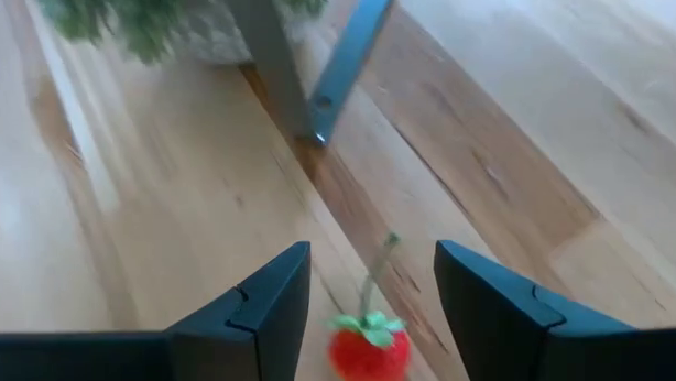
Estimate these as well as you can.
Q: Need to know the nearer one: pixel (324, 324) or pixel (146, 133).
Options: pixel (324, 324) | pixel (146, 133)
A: pixel (324, 324)
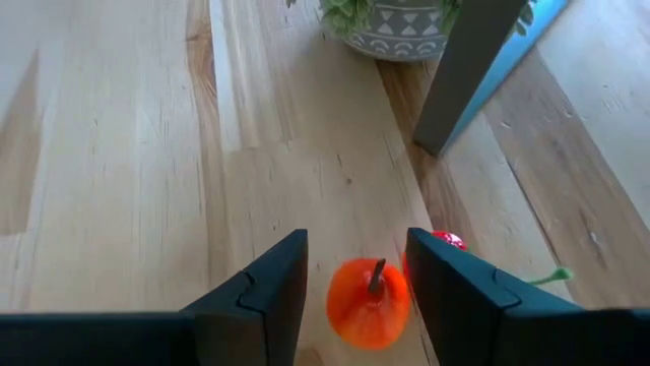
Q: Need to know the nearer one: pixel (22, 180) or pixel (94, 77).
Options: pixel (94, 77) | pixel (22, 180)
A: pixel (22, 180)
